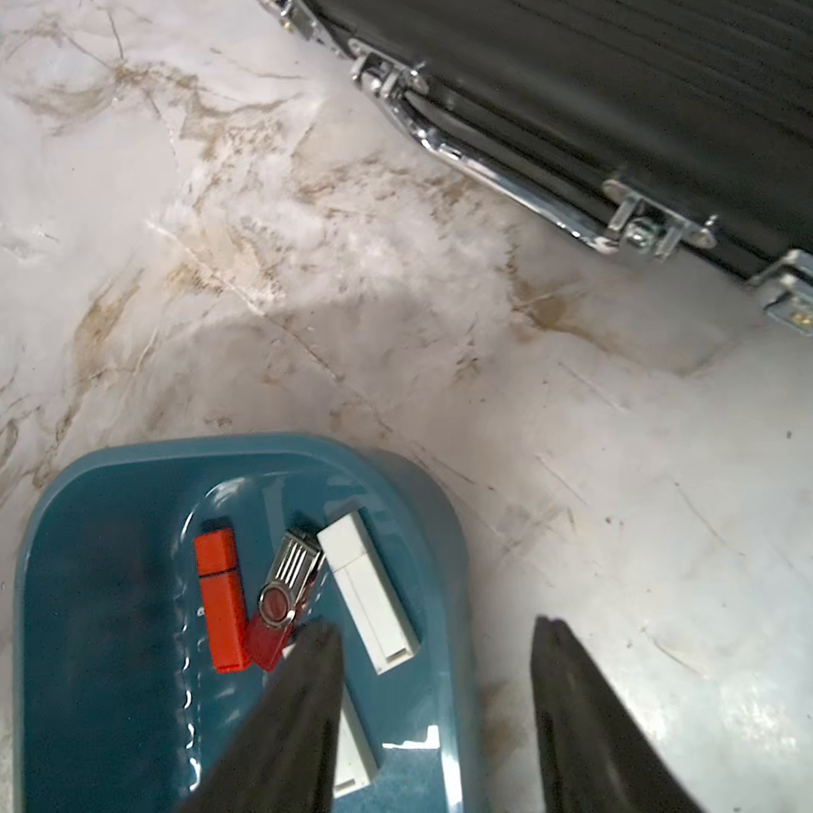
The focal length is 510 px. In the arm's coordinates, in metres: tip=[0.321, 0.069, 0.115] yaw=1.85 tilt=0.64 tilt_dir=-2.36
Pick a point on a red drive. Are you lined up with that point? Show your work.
Red drive: at (221, 588)
Going straight down, the gripper lands at: (534, 530)
Error right in the image ≈ -0.134 m
Error up in the image ≈ -0.031 m
Image right, in the arm's axes = (cos(yaw), sin(yaw)) = (cos(1.85), sin(1.85)) = (-0.276, 0.961)
Image up, in the arm's axes = (-sin(yaw), cos(yaw)) = (-0.961, -0.276)
Move = error right × image right + error up × image up = -0.134 × (-0.276, 0.961) + (-0.031) × (-0.961, -0.276) = (0.067, -0.120) m
Target = tip + move = (0.321, 0.069) + (0.067, -0.120) = (0.388, -0.051) m
Distance to move = √(0.067² + (-0.120)²) = 0.137 m
Lined up (within 0.02 m)? 0.137 ≥ 0.02, so no
